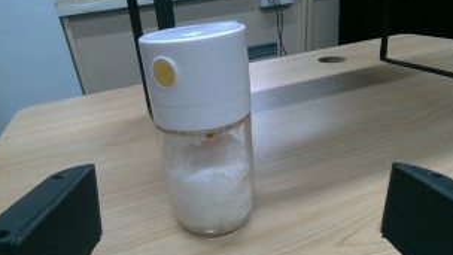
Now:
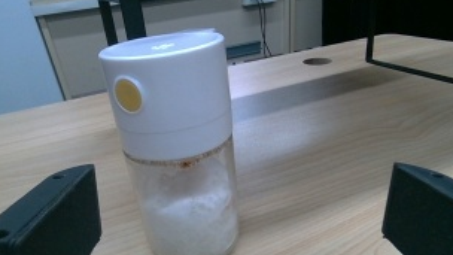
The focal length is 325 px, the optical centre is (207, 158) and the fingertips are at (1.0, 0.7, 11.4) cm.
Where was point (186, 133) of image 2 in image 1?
[212, 107]
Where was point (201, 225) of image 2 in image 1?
[222, 192]
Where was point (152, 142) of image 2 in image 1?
[182, 114]
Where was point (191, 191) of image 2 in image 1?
[213, 161]
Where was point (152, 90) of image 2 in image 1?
[185, 68]
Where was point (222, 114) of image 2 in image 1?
[243, 91]
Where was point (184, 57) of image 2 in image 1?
[212, 41]
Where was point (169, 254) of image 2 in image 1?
[191, 219]
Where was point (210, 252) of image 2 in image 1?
[229, 218]
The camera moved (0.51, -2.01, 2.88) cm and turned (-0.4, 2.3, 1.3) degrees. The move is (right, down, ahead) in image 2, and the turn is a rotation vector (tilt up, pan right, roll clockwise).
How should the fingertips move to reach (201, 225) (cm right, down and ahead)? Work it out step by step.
Same point in image 1: (222, 192)
Lens distortion: small
Without the rotation = (222, 192) rotated by (0.4, -2.3, -1.3) degrees = (210, 189)
Disparity in y = 189 - 225 = -36 px
Pixels from centre = 189 - 158 = 31 px
Depth = (focal length * move down - pixels from centre * move ahead) / disparity = (325 * (-2.01) - 31 * 2.88) / (-36) = (-653.25 - 89.28) / (-36) = -742.53 / (-36) = 20.6 cm
Right of the camera = (x - centre x) * depth / focal length = (201 - 207) * 20.6 / 325 = -0.4 cm
Down from the camera = (y - centre y) * depth / focal length = (225 - 158) * 20.6 / 325 = 4.2 cm
From the fingertips = (right, down, depth) - fingertips = (-0.4, 4.2, 20.6) - (1.0, 0.7, 11.4) = (-1.4, 3.5, 9.2) cm
Between the fingers? no
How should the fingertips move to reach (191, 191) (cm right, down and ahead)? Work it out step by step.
Same point in image 1: (213, 161)
Lens distortion: small
Without the rotation = (213, 161) rotated by (0.4, -2.3, -1.3) degrees = (200, 159)
Disparity in y = 159 - 191 = -32 px
Pixels from centre = 159 - 158 = 1 px
Depth = (focal length * move down - pixels from centre * move ahead) / disparity = (325 * (-2.01) - 1 * 2.88) / (-32) = (-653.25 - 2.88) / (-32) = -656.13 / (-32) = 20.5 cm
Right of the camera = (x - centre x) * depth / focal length = (191 - 207) * 20.5 / 325 = -1.0 cm
Down from the camera = (y - centre y) * depth / focal length = (191 - 158) * 20.5 / 325 = 2.1 cm
From the fingertips = (right, down, depth) - fingertips = (-1.0, 2.1, 20.5) - (1.0, 0.7, 11.4) = (-2.0, 1.4, 9.1) cm
Between the fingers? no
